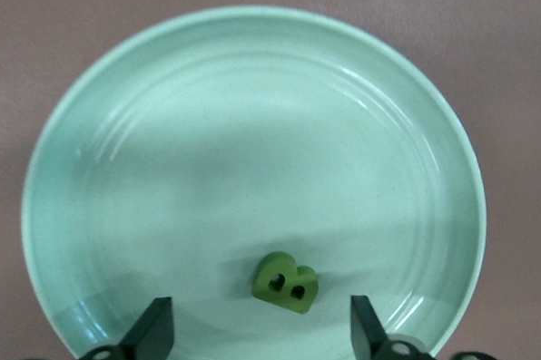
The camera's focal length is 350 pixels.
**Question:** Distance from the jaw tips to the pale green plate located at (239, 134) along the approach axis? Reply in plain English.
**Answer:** Something like 0.005 meters.

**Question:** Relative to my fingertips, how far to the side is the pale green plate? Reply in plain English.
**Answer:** 0.010 meters left, approximately.

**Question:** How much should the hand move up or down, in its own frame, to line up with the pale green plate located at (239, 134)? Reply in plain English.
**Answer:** The gripper should go 0.080 meters up.

